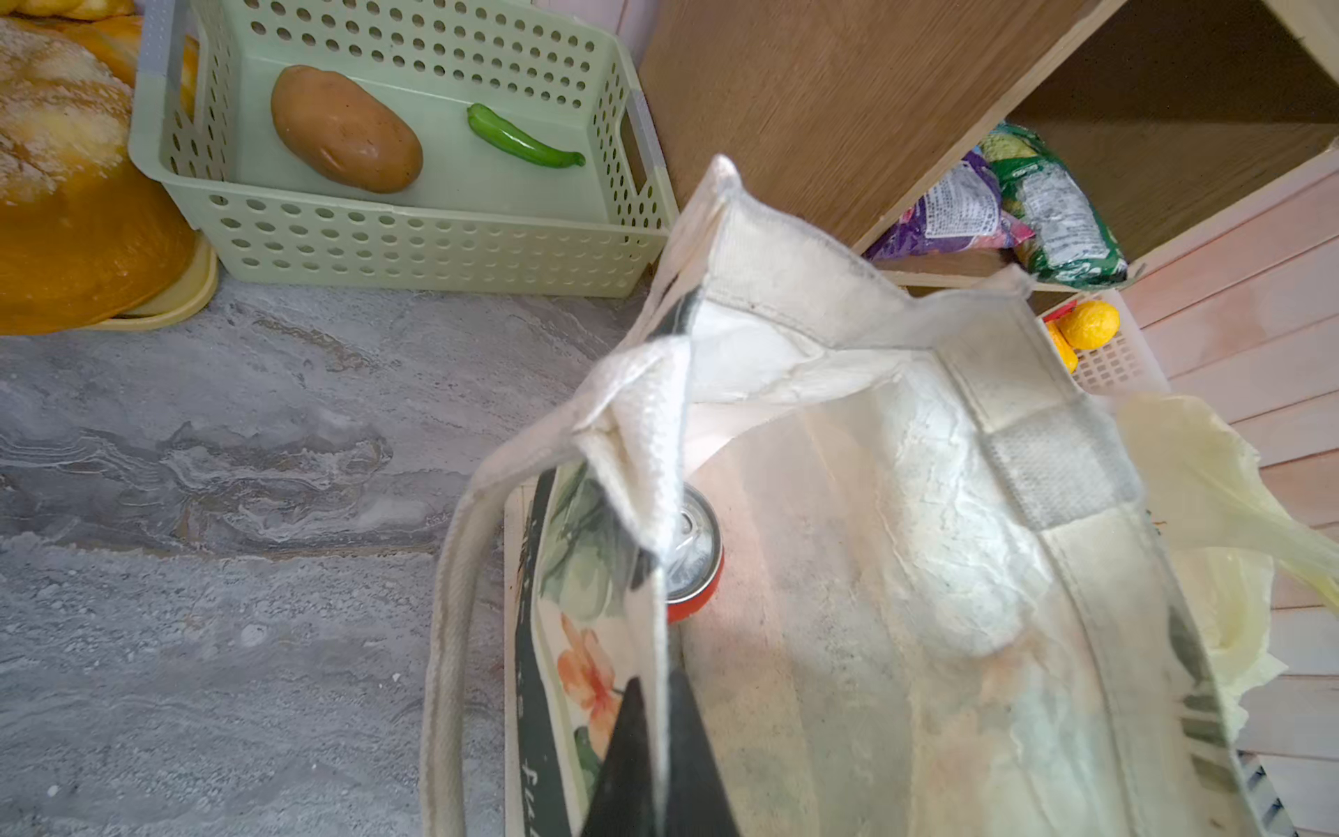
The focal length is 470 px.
Which side edge of the image, left or right, would the potato reach if pushed sideways along the longest route out?
(1) right
(2) left
Answer: (1) right
After the wrist spins the camera 360 degrees about its viewing axis, where does the potato appear, right or left?
(1) right
(2) left
Answer: (2) left
